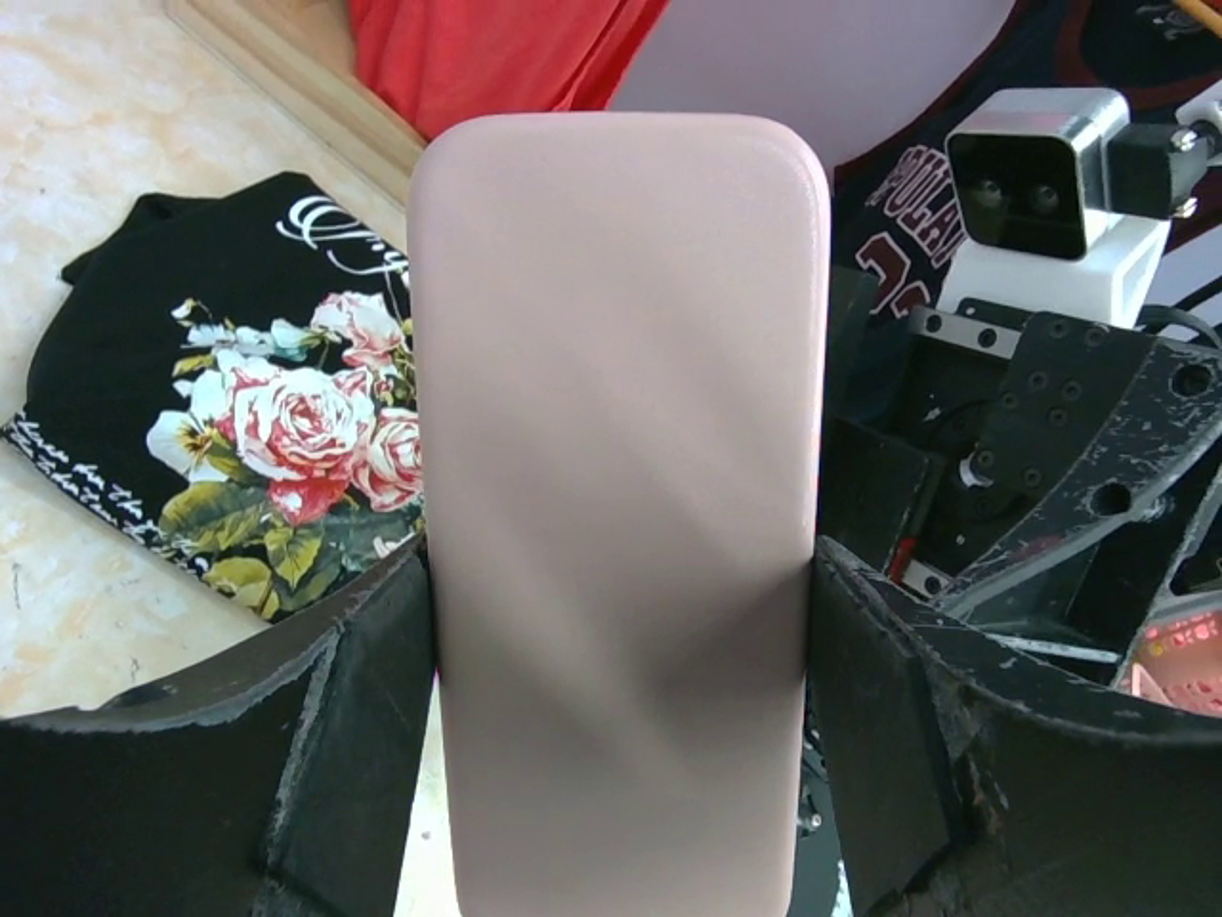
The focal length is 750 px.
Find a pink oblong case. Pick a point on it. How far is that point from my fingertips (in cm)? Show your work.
Where the fingertips would meet: at (625, 555), depth ≈ 14.9 cm
Pink oblong case: at (621, 478), depth ≈ 12.3 cm
Forward = object depth − fingertip depth = 12.3 − 14.9 = -2.6 cm
Right of the fingertips ≈ -0.1 cm
Down from the fingertips ≈ -1.6 cm
Distance = √(forward² + right² + down²) = √((-2.6)² + (-0.1)² + (-1.6)²) = 3.1 cm
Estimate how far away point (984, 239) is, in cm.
23.8
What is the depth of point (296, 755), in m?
0.081
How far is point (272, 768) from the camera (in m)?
0.075
